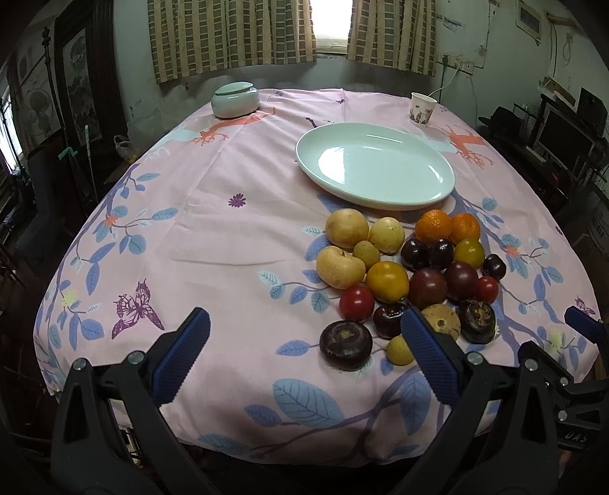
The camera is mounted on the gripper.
Relative to the camera, the empty white oval plate at 375,166 sits at a depth of 36cm.
The distance from the camera to the lidded pale green jar at 235,100 is 52cm.
The paper cup at 423,109 sits deeper in the scene than point 435,170, by 13cm.
Taking point 142,316 as the reference, point 295,75 is farther away by 84cm.
The segment joining point 142,316 and the empty white oval plate at 375,166 has a length of 38cm.
The depth at point 282,395 is 14cm.
The direct distance between the paper cup at 423,109 and point 282,395 works out to 64cm.
The vector from the lidded pale green jar at 235,100 to point 435,170 has a length of 51cm.
